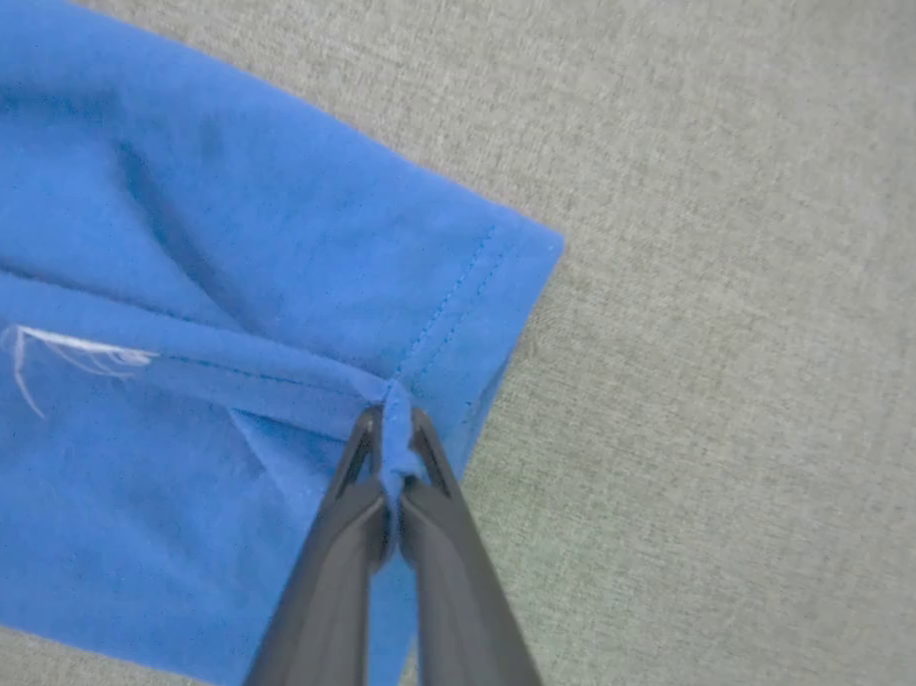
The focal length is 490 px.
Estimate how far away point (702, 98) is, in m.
0.134
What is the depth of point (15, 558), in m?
0.112
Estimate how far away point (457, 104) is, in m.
0.123
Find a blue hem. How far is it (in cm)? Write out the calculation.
Pixel: (456, 301)
Endpoints: (12, 629), (183, 45)
Apparent span = sqrt((183 - 12)**2 + (629 - 45)**2) = 609 px
True span ~ 14.2 cm
Distance = focal length * true span / apparent span = 490 * 14.2 / 609 = 11.4 cm
